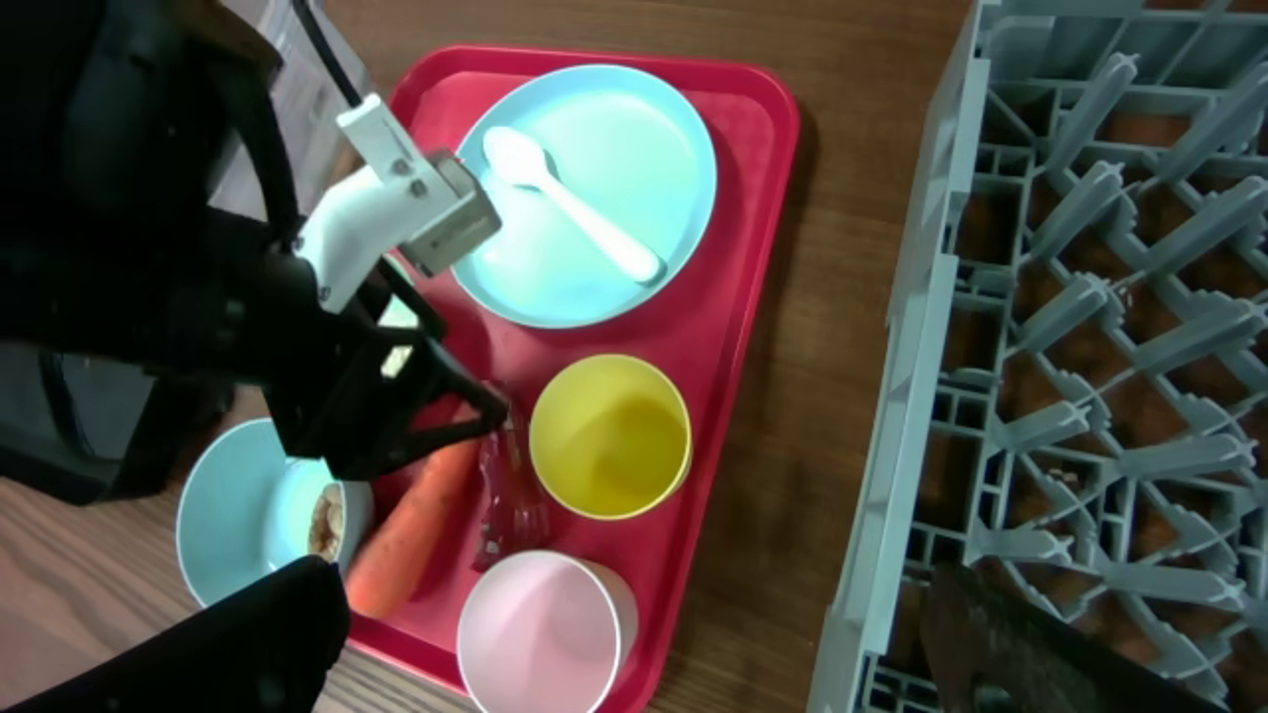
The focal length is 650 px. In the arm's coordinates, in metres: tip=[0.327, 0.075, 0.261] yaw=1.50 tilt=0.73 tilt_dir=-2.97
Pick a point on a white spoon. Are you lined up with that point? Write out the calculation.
White spoon: at (599, 226)
Spot straight below the gripper: (735, 550)
Offset right in the image ≈ -0.077 m
Offset up in the image ≈ 0.196 m
Image right, in the arm's axes = (cos(yaw), sin(yaw)) = (cos(1.50), sin(1.50)) = (0.071, 0.997)
Image up, in the arm's axes = (-sin(yaw), cos(yaw)) = (-0.997, 0.071)
Move = offset right × image right + offset up × image up = -0.077 × (0.071, 0.997) + 0.196 × (-0.997, 0.071) = (-0.201, -0.063) m
New position = tip + move = (0.327, 0.075) + (-0.201, -0.063) = (0.126, 0.012) m
Distance to move = √((-0.201)² + (-0.063)²) = 0.211 m
Lined up (within 0.02 m)? 0.211 ≥ 0.02, so no
